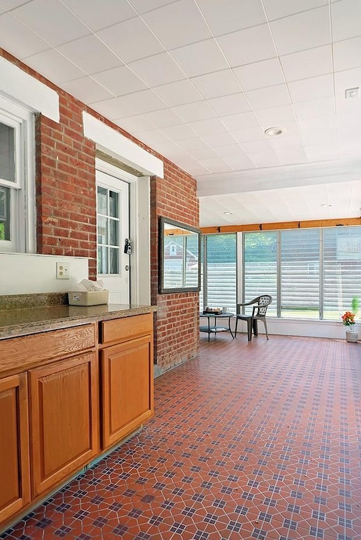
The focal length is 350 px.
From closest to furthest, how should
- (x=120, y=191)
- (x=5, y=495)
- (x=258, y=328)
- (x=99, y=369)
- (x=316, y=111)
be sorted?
1. (x=5, y=495)
2. (x=99, y=369)
3. (x=316, y=111)
4. (x=120, y=191)
5. (x=258, y=328)

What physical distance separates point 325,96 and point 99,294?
240cm

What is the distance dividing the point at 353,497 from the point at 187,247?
3689mm

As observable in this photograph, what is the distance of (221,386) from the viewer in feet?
12.3

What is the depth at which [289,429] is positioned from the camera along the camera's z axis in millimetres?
2613

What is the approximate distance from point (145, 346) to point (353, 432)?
1.71m

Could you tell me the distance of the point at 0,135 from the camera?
2.44 meters

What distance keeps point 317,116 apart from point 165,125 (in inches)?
56.2

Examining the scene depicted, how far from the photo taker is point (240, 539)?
1490mm

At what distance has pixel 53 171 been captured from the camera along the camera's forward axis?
8.75ft

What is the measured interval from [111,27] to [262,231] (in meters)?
6.55

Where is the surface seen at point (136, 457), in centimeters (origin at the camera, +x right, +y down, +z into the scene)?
(-29, 124, 224)

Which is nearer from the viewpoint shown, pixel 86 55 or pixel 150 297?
pixel 86 55

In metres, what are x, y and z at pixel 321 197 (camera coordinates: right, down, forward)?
(2.29, -1.17, 5.64)

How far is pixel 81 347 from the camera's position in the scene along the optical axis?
1895 mm

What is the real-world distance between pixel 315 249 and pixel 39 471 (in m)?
7.32

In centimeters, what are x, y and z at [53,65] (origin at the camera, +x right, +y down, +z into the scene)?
(-88, -141, 251)

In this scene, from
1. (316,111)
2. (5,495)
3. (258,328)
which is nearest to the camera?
(5,495)

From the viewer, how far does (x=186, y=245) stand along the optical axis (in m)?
5.01

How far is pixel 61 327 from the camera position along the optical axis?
1.75m

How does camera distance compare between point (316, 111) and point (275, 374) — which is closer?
point (316, 111)

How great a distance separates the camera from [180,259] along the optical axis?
4.81 m

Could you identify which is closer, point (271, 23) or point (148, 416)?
point (271, 23)
